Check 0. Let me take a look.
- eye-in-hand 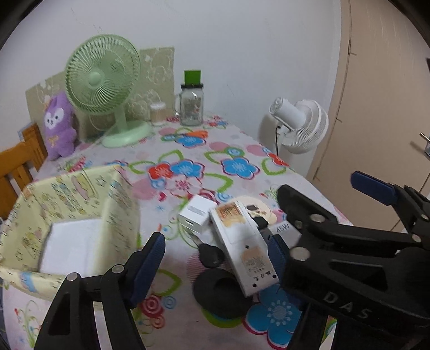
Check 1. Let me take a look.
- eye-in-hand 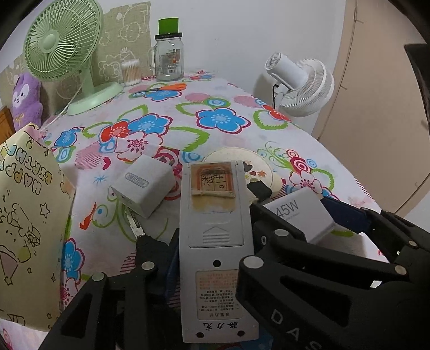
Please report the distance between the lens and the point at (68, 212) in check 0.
19.4 cm.
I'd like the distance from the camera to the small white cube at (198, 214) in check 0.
23.1 cm.
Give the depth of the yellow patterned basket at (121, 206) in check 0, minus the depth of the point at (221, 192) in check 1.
5.8 cm.
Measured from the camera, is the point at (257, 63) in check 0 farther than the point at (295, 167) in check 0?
Nope.
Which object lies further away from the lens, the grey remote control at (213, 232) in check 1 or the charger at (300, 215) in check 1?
The charger.
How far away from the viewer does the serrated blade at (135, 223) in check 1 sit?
13.1 cm.
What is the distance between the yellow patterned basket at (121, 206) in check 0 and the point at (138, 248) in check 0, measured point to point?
7.5 cm.
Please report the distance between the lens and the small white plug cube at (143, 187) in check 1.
12.9 cm.
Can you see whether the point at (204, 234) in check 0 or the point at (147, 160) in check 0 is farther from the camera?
The point at (147, 160) in check 0.
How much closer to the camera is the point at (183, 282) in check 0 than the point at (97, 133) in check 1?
5.7 cm.
